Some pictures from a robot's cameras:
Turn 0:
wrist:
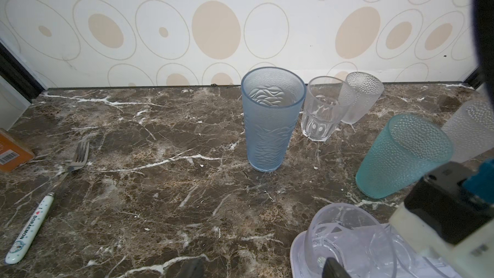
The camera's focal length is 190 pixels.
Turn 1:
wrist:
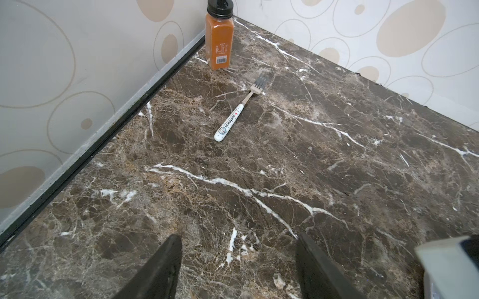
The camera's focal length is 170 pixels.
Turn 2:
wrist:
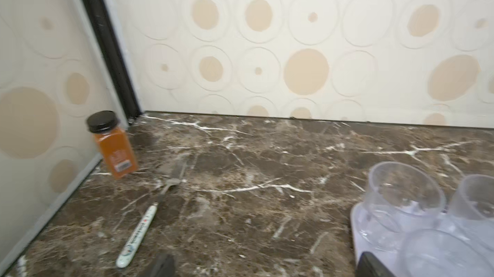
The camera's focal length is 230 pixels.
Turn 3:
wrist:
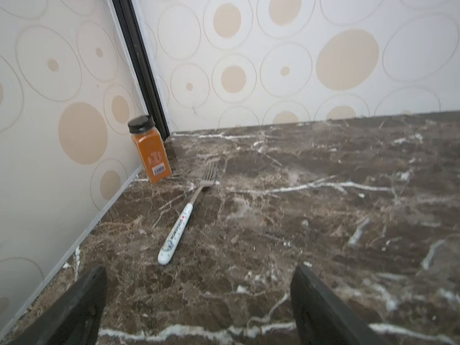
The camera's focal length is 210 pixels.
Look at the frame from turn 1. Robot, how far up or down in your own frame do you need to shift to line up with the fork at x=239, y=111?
Up: 1.0cm

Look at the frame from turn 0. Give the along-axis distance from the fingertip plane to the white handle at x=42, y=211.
14.6cm

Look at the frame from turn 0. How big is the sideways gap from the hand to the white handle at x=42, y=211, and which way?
Left: 30.4cm

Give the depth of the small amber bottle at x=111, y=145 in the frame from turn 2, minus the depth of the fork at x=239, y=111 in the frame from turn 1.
7.3cm

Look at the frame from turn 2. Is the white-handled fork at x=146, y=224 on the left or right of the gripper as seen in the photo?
Left

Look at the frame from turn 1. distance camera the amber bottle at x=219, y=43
30.6cm

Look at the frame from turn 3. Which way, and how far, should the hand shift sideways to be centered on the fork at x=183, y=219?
Left: 1.8cm

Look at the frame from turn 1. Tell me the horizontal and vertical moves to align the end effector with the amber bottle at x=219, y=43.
Left: 2.8cm, up: 11.1cm

